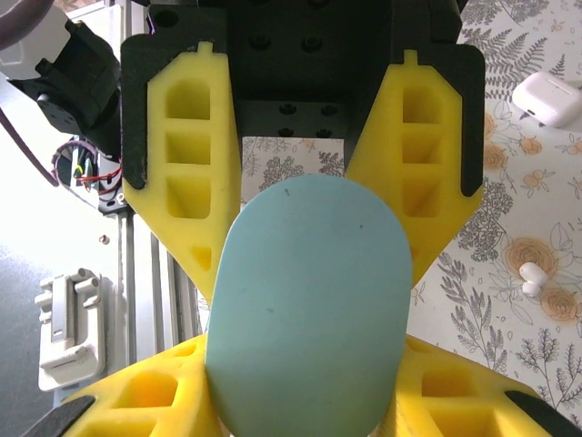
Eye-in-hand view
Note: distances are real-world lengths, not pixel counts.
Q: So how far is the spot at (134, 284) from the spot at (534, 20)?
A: 53.8 cm.
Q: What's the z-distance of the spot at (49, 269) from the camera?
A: 40.2 cm.
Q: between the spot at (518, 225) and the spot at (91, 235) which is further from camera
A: The spot at (91, 235).
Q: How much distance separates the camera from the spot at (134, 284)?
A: 37.7 cm.
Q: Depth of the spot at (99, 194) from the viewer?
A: 41.7 cm.
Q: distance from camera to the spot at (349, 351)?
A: 6.8 cm.
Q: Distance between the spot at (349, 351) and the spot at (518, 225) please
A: 32.0 cm.
